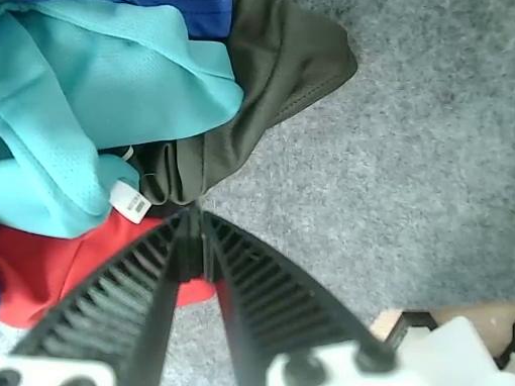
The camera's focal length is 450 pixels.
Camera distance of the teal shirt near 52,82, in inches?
Roughly 5.7 inches
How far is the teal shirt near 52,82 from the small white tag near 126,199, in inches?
Roughly 1.9 inches
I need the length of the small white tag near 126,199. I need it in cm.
Roughly 1.4 centimeters
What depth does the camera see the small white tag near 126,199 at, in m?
Roughly 0.164 meters
